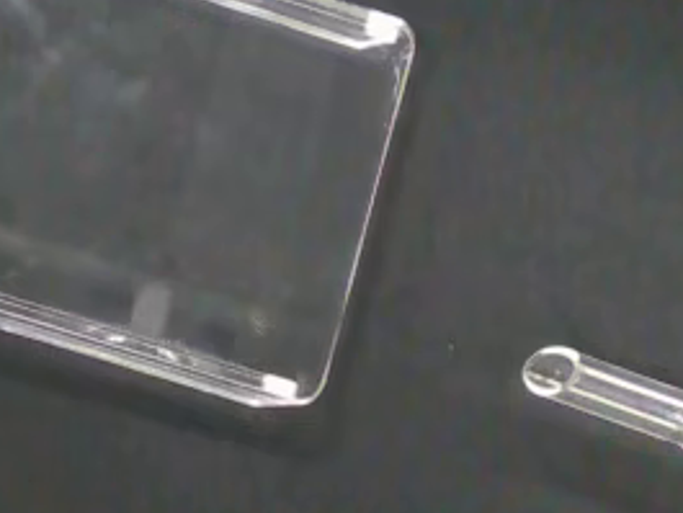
is the point at (x=83, y=480) behind the point at (x=416, y=14) depth-wise
Reply YES or NO.
NO

Find the distance between the point at (x=506, y=166) and the camera. (in centimeters)
36.0 cm.

What depth would a depth sensor at the camera report for the point at (x=555, y=179) (centimeters)?
Approximately 36.1 cm.

